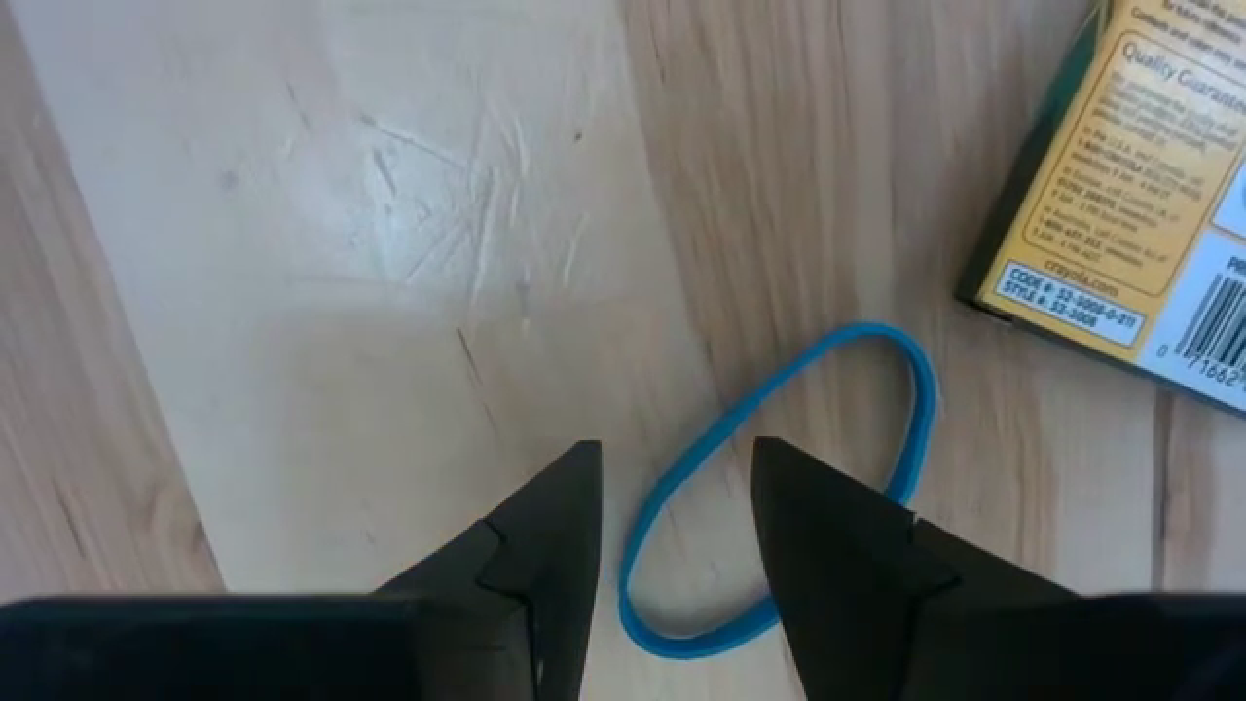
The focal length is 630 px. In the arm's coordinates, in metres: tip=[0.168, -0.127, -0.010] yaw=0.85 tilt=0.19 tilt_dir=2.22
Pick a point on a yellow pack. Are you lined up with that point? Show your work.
Yellow pack: at (1110, 259)
Going straight down, the gripper lands at: (684, 465)
Error right in the picture ≈ 0.065 m
Error up in the picture ≈ 0.035 m
Picture right, in the arm's axes = (cos(yaw), sin(yaw)) = (cos(0.85), sin(0.85)) = (0.660, 0.751)
Picture up, in the arm's axes = (-sin(yaw), cos(yaw)) = (-0.751, 0.660)
Move = error right × picture right + error up × picture up = 0.065 × (0.660, 0.751) + 0.035 × (-0.751, 0.660) = (0.017, 0.072) m
Target = tip + move = (0.168, -0.127) + (0.017, 0.072) = (0.185, -0.055) m
Distance to move = √(0.017² + 0.072²) = 0.074 m
Lined up (within 0.02 m)? 0.074 ≥ 0.02, so no
